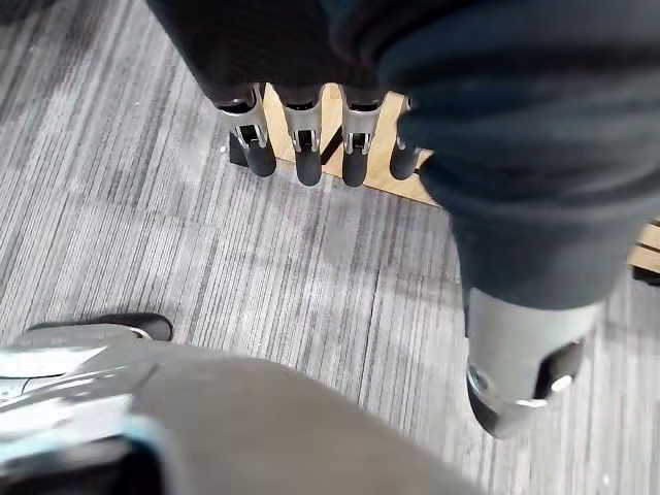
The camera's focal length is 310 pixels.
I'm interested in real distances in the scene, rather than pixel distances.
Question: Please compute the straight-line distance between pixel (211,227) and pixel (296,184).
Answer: 19 centimetres.

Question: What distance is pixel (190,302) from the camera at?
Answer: 59 centimetres.

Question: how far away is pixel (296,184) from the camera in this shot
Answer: 66 centimetres.

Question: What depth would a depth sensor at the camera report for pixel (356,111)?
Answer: 15 centimetres.

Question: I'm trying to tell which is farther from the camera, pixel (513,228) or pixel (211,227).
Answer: Pixel (211,227).

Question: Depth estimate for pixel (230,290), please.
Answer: 61 centimetres.

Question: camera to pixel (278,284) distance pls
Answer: 63 centimetres.

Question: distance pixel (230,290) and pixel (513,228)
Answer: 60 centimetres.

